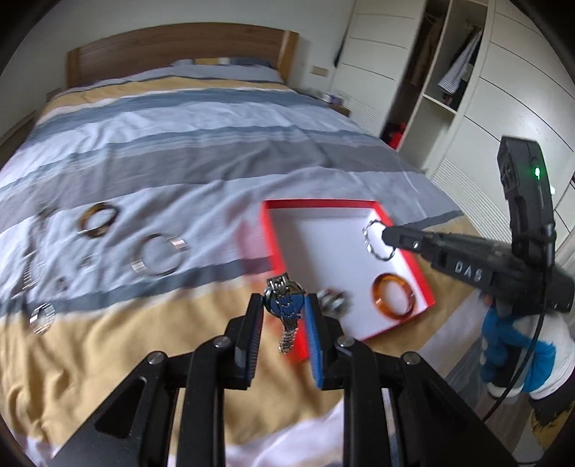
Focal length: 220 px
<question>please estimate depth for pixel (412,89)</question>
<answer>around 117.0 centimetres</answer>
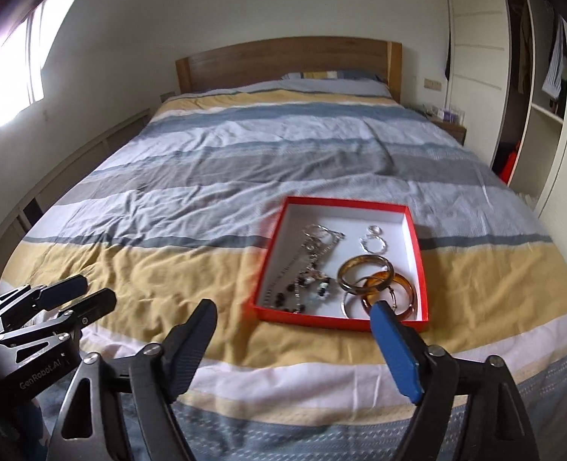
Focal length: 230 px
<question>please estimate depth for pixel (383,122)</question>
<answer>around 82.8 centimetres</answer>
